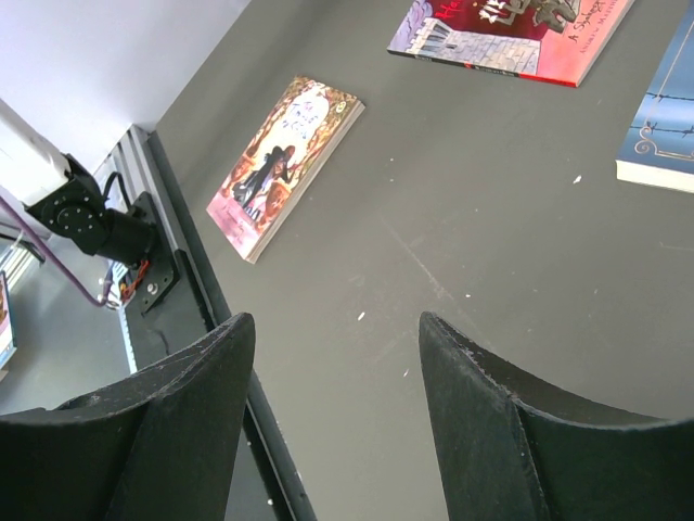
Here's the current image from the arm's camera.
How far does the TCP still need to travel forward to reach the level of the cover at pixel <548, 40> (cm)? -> 25.9 cm
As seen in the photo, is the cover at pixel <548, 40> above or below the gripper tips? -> Above
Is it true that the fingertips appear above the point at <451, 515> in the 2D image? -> Yes
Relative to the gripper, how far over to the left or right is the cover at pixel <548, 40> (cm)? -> Right: 16.0 cm
